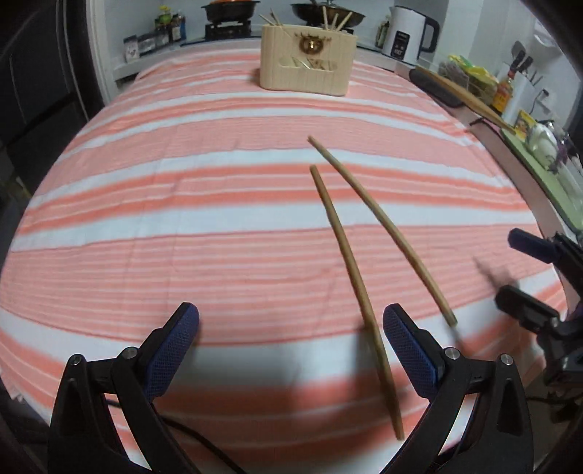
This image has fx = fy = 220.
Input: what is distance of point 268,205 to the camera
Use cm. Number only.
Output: 18.0
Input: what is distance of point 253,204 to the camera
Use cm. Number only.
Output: 18.0
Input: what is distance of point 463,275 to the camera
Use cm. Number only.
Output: 15.7
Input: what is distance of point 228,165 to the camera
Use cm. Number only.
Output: 20.5
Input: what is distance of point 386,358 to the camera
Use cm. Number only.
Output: 11.8
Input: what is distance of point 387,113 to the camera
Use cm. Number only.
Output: 32.1
